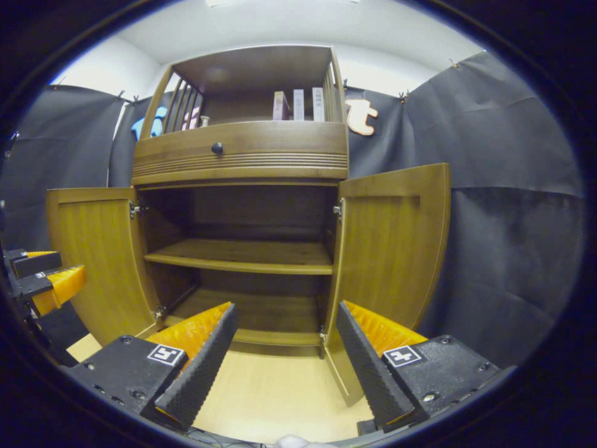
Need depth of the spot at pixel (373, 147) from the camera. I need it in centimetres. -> It's roughly 96.3 cm from the lens.
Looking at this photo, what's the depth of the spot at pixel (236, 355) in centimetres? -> Approximately 50.1 cm.
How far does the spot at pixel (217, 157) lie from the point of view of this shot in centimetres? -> 39.1 cm.
